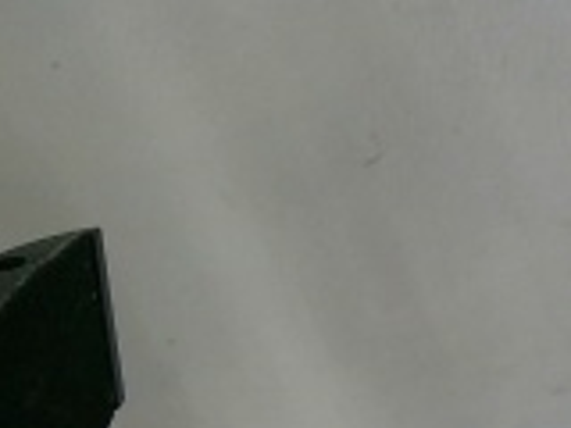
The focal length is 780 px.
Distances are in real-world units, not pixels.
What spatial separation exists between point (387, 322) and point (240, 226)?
0.150 feet

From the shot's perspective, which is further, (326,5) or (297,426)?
(297,426)

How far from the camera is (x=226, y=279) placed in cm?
20.5

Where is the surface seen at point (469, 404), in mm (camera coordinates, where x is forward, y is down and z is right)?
(207, 52, 50)

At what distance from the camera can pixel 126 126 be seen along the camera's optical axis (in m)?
0.200

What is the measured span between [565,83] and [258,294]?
96 mm

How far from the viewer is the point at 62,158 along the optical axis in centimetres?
20.2

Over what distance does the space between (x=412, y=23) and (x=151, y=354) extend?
0.357 feet

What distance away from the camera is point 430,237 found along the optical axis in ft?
0.653

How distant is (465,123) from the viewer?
193 millimetres

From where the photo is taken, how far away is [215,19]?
0.633 ft

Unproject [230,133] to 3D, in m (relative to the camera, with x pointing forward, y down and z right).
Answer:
(0.198, -0.020, -0.013)

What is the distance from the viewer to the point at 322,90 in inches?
7.65

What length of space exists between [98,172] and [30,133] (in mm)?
19

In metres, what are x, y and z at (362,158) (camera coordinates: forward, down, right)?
(0.197, -0.014, 0.020)

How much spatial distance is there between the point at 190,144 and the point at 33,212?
0.043 metres

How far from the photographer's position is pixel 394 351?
0.205 m

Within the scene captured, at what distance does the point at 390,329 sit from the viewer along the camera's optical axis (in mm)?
204

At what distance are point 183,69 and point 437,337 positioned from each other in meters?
0.094
